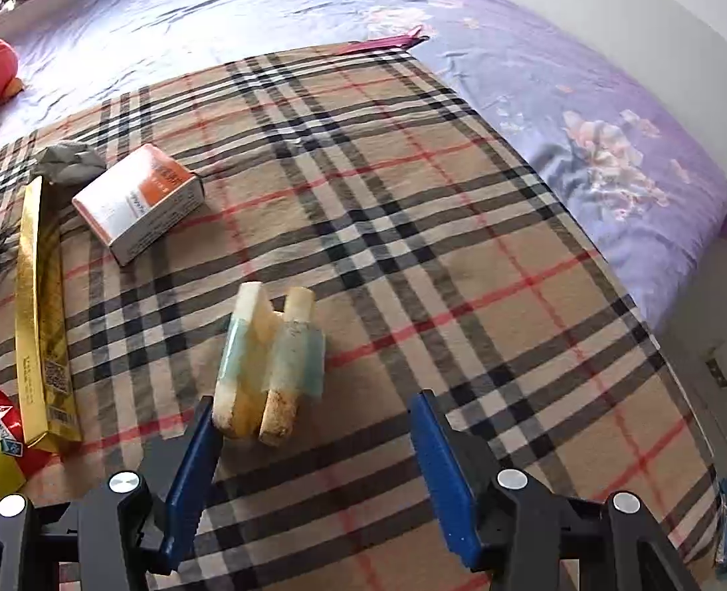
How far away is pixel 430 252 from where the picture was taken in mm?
164

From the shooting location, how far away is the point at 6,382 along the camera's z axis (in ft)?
0.394

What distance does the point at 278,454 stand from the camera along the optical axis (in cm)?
11.8

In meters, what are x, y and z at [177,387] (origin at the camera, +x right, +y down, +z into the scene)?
(-0.064, 0.032, 0.128)

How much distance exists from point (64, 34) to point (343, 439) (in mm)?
1507

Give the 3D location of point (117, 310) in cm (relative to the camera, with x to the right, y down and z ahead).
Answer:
(-9.9, 0.6, 14.4)

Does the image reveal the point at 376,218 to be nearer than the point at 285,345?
No

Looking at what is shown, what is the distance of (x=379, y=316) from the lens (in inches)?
5.77

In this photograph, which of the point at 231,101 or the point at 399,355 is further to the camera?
the point at 231,101

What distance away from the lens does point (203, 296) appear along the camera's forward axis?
0.149 m

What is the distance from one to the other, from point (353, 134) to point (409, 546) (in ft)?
0.631

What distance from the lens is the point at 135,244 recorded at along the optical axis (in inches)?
6.07

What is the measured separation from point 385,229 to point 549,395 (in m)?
0.093

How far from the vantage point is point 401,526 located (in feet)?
0.352

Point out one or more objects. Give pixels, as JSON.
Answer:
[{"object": "white wall panel", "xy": [621, 21]}]

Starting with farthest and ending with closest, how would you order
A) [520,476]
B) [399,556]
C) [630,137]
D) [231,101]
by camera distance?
[630,137], [231,101], [399,556], [520,476]

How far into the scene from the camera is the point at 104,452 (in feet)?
0.367

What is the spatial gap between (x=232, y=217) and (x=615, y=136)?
0.784 metres
